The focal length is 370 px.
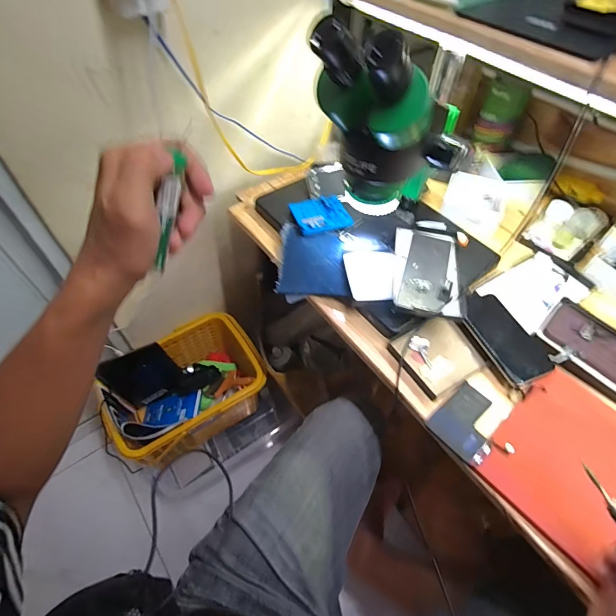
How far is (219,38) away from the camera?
22.91 inches

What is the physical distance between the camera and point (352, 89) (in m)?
0.387

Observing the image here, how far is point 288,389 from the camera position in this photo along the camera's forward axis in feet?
2.761

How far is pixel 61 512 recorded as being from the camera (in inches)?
37.31

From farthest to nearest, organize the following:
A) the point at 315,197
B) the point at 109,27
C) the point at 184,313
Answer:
the point at 184,313
the point at 315,197
the point at 109,27

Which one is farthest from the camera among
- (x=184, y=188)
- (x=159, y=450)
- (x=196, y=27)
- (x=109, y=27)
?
(x=159, y=450)

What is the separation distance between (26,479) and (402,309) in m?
0.445

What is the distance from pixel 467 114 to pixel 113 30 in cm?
65.3

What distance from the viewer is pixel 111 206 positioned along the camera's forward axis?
22.7cm

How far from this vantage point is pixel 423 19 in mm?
509

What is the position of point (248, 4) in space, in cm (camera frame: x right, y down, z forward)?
(-9.1, -46.6, 57.5)

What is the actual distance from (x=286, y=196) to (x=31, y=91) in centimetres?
40.4

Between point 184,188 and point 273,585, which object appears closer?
point 184,188

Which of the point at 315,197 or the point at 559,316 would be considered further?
the point at 315,197

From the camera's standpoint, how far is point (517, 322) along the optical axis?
1.769 ft

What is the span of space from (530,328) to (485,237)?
204 mm

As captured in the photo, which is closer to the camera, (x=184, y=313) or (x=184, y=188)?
(x=184, y=188)

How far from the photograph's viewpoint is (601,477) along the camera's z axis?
42.9 centimetres

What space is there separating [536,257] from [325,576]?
0.589 m

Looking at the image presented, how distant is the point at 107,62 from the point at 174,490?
898 millimetres

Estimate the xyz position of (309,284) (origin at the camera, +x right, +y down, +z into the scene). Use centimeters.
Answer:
(0.2, -3.6, 58.8)

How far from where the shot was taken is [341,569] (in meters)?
0.528

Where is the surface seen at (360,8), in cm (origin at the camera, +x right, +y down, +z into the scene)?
(8.3, -47.1, 59.0)
